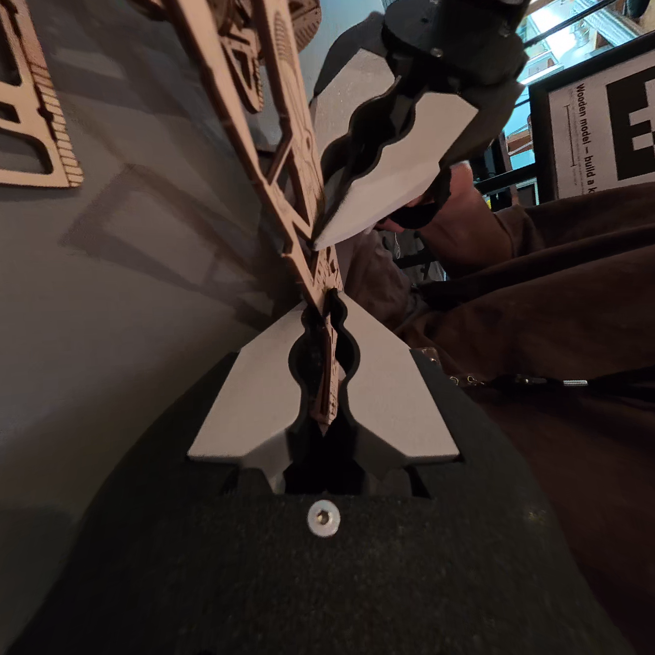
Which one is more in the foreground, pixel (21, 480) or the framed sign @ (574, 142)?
Pixel (21, 480)
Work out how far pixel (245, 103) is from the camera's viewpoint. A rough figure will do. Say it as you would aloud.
One hundred nine millimetres
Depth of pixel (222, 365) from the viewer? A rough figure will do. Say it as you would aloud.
Ninety millimetres
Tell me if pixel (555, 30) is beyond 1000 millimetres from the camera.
Yes
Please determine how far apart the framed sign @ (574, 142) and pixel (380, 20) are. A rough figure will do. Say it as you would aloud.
Four hundred sixty-five millimetres
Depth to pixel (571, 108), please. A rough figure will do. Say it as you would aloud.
Four hundred twenty-six millimetres
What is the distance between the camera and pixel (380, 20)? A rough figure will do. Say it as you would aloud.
One hundred forty-three millimetres
